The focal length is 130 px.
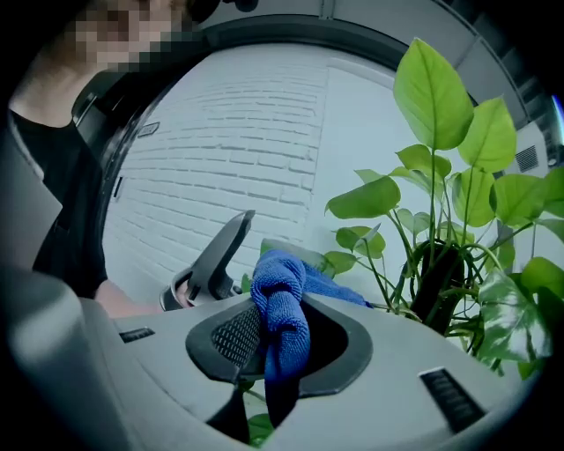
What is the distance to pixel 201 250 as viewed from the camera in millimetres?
492

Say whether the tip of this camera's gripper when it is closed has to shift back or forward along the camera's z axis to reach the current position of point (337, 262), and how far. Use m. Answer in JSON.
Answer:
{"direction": "forward", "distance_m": 0.197}

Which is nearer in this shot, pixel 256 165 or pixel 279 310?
pixel 279 310

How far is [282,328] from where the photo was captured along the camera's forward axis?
0.067 metres

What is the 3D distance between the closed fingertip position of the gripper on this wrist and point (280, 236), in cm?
37.6

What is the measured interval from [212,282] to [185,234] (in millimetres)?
520

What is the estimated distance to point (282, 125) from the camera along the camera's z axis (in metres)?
0.540

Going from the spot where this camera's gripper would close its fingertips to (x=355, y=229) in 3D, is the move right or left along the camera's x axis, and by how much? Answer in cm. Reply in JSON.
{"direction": "right", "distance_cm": 19.9}

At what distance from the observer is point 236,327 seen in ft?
0.208

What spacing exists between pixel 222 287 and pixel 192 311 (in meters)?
0.076

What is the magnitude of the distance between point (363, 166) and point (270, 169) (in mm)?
405

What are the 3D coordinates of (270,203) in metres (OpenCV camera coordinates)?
(-0.049, -0.088, 0.498)

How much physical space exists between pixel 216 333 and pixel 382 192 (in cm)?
23.6

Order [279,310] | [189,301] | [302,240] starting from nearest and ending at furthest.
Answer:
1. [279,310]
2. [189,301]
3. [302,240]

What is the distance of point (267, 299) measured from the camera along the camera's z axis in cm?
8.3

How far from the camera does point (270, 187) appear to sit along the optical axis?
1.658ft

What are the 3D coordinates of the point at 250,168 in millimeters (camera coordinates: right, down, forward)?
(-134, -239, 519)

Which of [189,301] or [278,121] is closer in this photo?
[189,301]

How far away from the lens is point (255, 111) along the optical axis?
0.560 m

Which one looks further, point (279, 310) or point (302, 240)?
point (302, 240)

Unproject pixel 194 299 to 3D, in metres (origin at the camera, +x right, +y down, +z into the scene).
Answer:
(-0.094, 0.077, 0.116)

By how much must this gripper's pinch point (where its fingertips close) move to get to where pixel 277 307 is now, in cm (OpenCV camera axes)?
(0.3, -0.3, -3.2)

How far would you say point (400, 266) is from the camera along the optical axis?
44.4cm

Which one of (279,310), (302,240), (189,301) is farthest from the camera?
(302,240)

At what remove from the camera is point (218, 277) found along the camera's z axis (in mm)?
124

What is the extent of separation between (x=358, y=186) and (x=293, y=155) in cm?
29.8

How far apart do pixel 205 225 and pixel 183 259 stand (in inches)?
7.36
